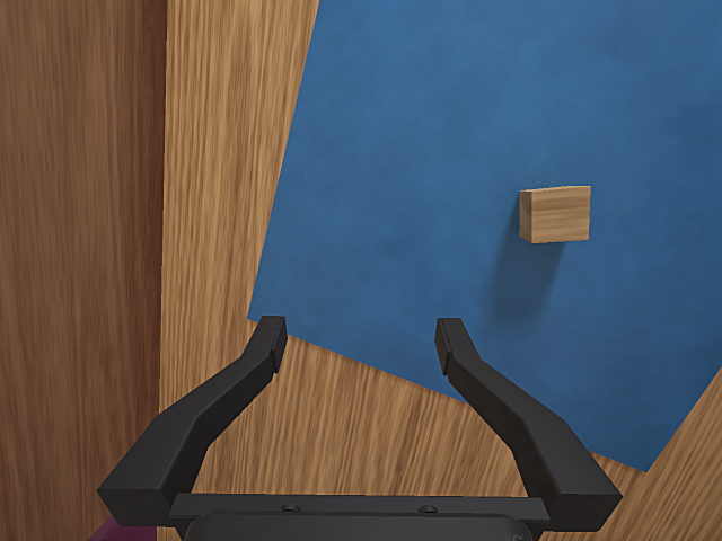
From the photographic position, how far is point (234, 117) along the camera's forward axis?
292 mm

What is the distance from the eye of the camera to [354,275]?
0.992 ft

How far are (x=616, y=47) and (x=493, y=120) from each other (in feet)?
0.277

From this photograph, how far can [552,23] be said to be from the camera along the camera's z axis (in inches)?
9.18

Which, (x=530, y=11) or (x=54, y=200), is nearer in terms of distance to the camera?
(x=530, y=11)

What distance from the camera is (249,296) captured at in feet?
1.082

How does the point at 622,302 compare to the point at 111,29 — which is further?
the point at 111,29

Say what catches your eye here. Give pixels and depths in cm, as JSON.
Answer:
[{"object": "cube", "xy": [555, 214], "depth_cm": 22.9}]

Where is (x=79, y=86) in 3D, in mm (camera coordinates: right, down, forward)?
(-330, -217, 410)

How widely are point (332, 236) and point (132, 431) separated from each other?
23.73 inches

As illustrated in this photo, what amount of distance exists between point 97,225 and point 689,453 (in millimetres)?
686

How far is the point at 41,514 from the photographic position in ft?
1.593

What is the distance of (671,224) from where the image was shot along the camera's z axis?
248mm

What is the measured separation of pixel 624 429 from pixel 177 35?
1.606ft

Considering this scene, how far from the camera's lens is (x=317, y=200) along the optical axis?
11.52 inches

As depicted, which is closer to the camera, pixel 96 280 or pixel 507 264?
pixel 507 264

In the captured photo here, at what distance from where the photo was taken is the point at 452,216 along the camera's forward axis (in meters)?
0.275

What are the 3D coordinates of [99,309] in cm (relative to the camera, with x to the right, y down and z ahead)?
(-37.8, 5.6, 50.6)
